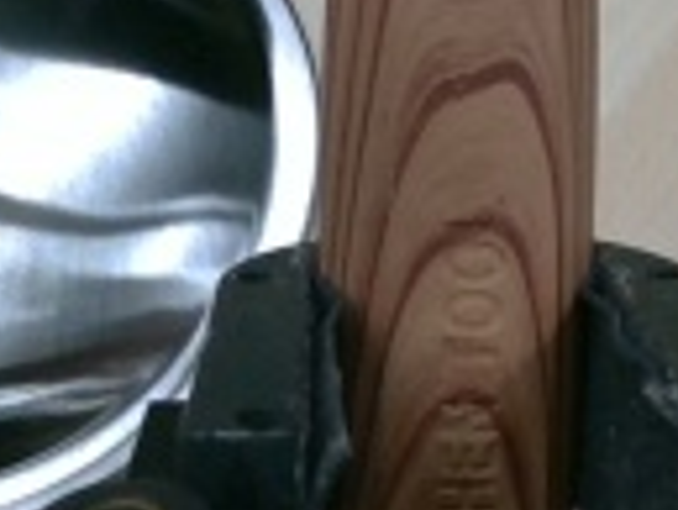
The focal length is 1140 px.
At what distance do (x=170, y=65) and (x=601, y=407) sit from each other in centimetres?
15.1

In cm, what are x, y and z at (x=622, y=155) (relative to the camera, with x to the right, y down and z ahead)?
(6.0, -2.1, 24.1)

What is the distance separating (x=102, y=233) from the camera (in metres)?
0.215

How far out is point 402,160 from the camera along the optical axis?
0.297 feet

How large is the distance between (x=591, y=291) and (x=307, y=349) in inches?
1.03

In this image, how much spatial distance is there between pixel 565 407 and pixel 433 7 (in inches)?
1.39

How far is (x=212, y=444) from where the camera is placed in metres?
0.076

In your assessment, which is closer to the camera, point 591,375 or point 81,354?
point 591,375

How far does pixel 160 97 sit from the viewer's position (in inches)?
8.78

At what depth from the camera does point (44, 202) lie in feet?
0.714

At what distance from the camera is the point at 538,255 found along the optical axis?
9.3cm

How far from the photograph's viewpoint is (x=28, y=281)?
0.698 feet

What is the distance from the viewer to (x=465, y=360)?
93mm

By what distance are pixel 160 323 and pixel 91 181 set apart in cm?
3.2

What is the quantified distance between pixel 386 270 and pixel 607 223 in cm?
15.1

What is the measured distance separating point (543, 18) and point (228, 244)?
0.425 ft

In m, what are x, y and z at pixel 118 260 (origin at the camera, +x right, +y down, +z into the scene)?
(-0.041, 0.001, 0.213)

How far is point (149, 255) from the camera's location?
8.37 inches

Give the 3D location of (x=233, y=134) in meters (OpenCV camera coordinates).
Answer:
(-0.020, -0.023, 0.219)
